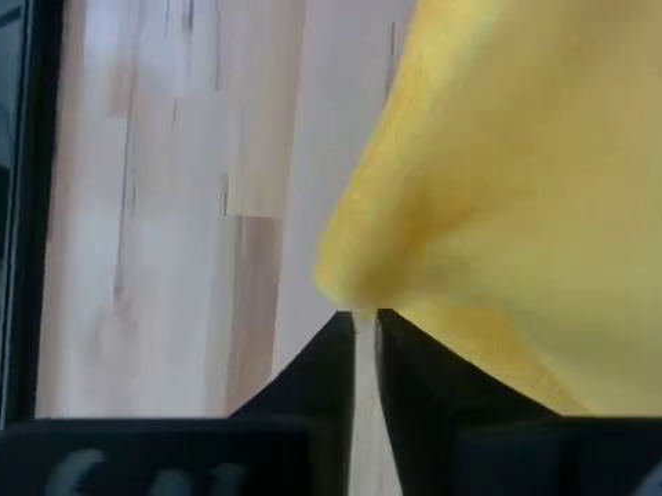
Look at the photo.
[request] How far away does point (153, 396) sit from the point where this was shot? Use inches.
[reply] 9.7in
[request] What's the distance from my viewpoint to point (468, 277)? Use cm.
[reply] 14.1cm
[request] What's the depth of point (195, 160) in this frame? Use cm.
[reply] 23.1cm
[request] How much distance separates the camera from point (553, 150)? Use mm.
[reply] 135mm
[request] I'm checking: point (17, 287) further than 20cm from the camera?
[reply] Yes
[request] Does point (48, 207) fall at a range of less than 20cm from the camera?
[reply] No
